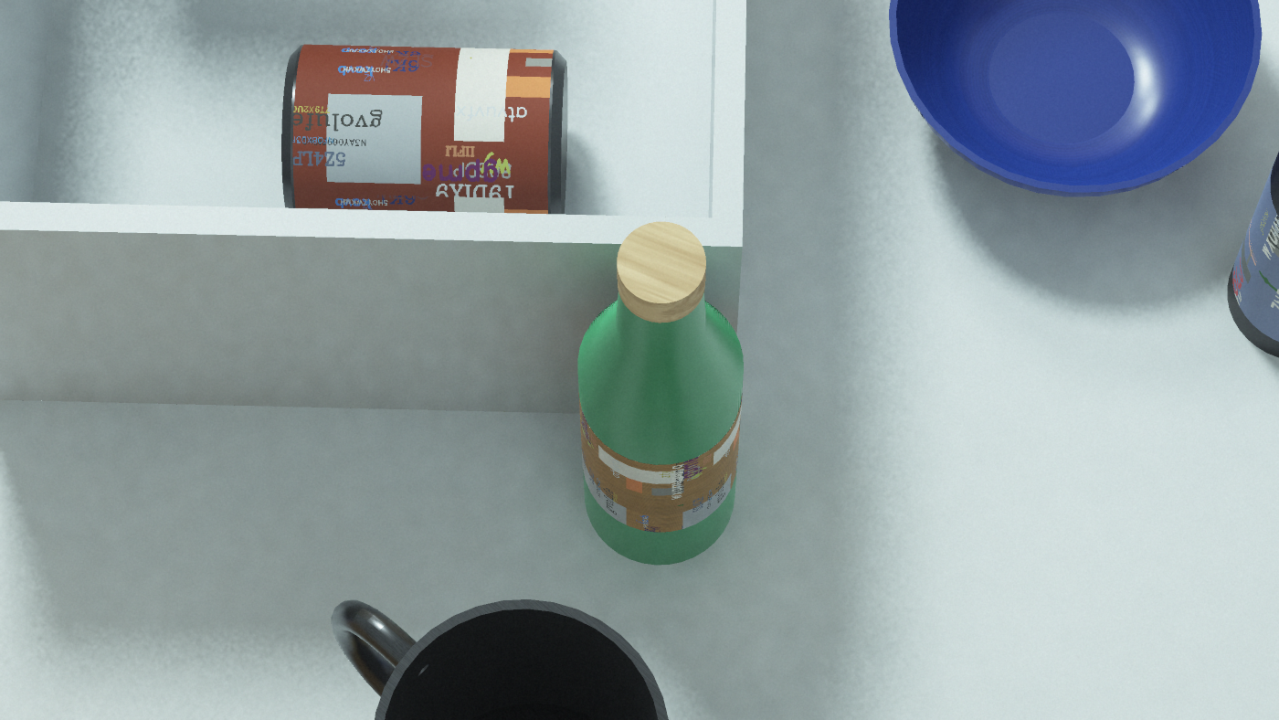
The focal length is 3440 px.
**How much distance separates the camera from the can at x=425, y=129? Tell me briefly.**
About 135 cm.

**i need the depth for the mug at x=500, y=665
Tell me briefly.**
I'd say 107 cm.

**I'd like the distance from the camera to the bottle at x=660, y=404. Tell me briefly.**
Around 122 cm.

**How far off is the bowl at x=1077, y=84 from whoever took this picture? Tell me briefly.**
Close to 143 cm.

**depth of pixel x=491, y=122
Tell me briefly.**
Around 135 cm.

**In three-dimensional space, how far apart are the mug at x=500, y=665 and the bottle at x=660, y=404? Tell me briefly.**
approx 17 cm

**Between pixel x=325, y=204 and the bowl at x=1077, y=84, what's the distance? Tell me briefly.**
Looks like 32 cm.

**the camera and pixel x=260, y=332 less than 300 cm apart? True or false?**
True

